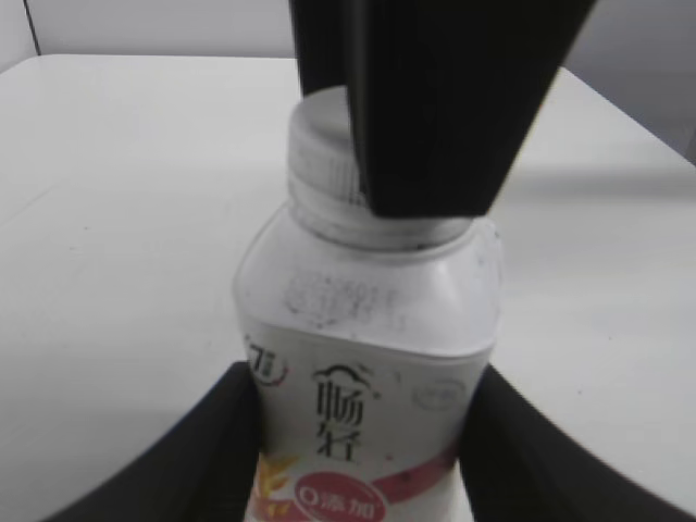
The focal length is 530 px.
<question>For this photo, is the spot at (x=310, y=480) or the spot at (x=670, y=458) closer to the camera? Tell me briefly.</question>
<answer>The spot at (x=310, y=480).</answer>
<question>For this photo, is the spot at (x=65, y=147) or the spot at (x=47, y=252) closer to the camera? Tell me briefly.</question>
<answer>The spot at (x=47, y=252).</answer>
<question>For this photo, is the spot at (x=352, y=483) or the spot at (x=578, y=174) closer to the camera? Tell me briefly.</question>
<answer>The spot at (x=352, y=483).</answer>
